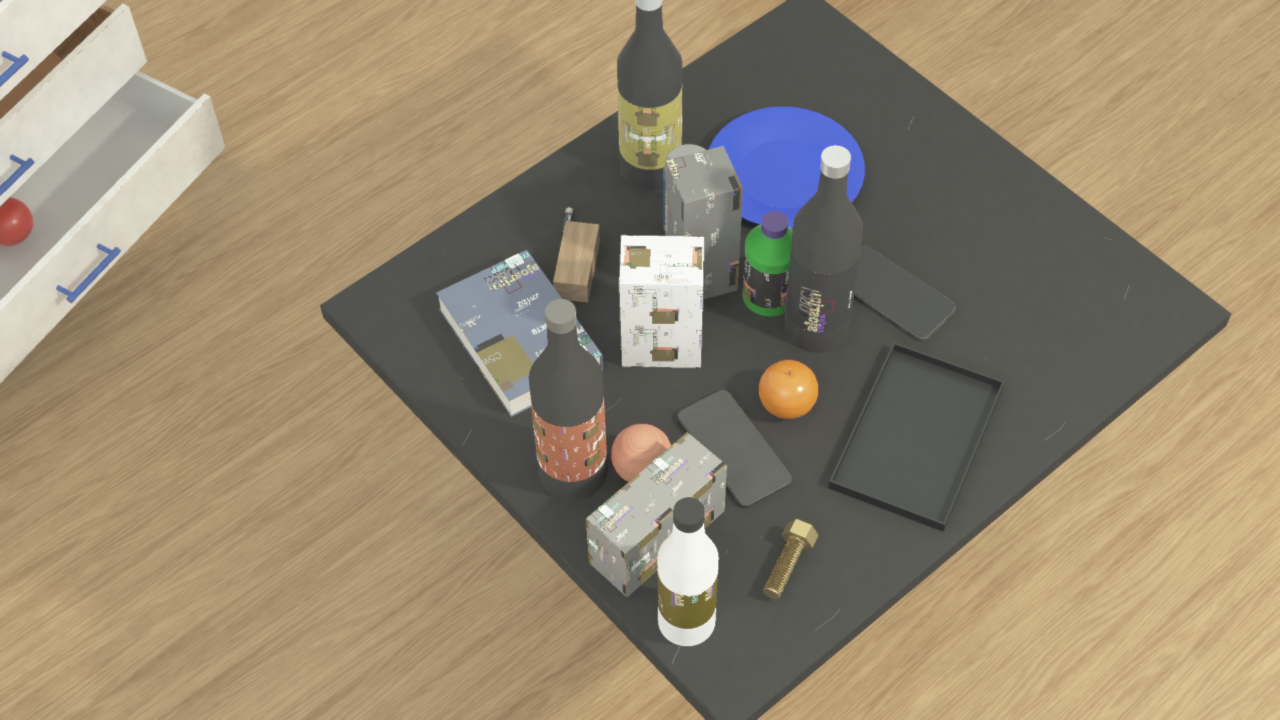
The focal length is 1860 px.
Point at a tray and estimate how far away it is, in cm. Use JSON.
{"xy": [917, 436], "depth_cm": 207.8}
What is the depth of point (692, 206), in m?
2.040
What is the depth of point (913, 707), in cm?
255.1
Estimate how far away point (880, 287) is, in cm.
218.8
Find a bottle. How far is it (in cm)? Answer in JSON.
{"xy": [767, 265], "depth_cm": 209.8}
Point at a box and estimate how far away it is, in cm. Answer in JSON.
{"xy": [707, 213], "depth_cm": 205.9}
